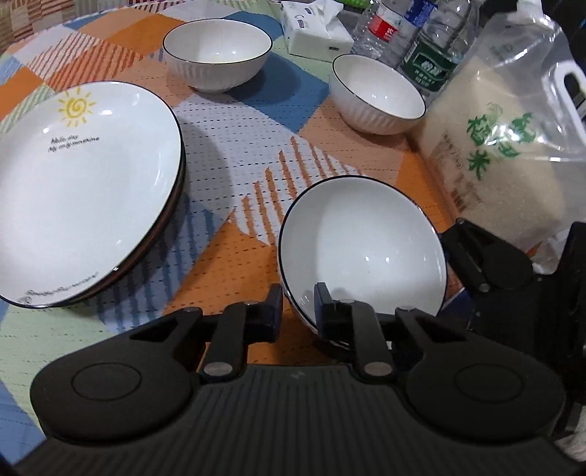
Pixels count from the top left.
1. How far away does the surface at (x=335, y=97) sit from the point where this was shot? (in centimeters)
about 26.8 cm
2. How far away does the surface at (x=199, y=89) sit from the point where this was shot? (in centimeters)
about 24.8 cm
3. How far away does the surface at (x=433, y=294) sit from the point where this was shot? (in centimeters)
about 17.3 cm
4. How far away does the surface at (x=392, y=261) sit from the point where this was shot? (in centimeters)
about 19.5 cm
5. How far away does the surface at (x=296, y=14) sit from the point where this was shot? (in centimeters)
about 32.2 cm
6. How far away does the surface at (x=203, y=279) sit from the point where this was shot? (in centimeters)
about 18.9 cm
